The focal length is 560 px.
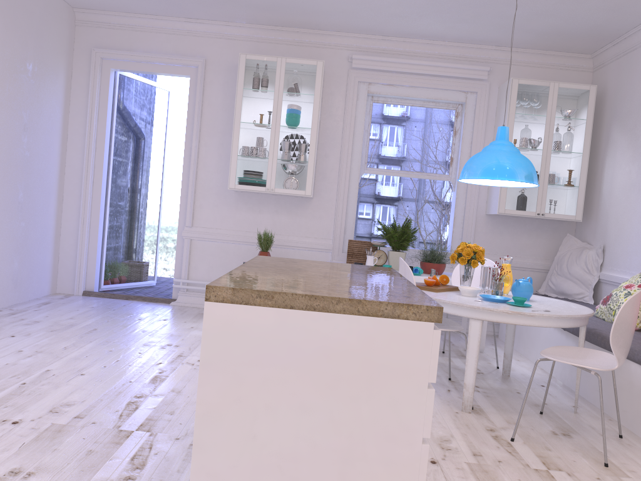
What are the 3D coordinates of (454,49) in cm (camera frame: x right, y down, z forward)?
(136, -195, 567)

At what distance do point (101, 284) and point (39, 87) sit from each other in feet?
6.95

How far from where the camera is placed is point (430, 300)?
163 centimetres

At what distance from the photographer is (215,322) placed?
1525 millimetres

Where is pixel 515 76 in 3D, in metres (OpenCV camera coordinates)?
(2.00, -1.69, 5.69)

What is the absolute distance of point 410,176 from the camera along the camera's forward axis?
5881 millimetres

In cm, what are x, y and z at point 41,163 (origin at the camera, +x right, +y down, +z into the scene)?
(-266, -74, 529)

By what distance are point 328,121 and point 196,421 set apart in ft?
14.9

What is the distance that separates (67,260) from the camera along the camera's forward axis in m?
5.82

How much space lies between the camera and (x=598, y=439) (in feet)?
9.78

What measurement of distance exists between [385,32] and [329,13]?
26.6 inches

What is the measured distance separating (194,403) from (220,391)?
5.14ft

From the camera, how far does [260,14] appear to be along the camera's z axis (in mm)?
5336

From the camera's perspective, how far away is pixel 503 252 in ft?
18.9

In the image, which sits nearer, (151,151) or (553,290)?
(553,290)

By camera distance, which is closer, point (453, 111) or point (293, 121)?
point (293, 121)

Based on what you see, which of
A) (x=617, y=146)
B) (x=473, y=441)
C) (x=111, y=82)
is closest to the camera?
(x=473, y=441)

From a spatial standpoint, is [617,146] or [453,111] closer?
[617,146]

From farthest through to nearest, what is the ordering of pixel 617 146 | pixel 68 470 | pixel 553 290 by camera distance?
1. pixel 553 290
2. pixel 617 146
3. pixel 68 470

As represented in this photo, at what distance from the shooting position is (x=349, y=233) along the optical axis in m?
5.82

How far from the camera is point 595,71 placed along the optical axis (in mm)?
5638

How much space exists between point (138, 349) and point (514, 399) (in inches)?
102

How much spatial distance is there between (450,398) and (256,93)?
3357mm
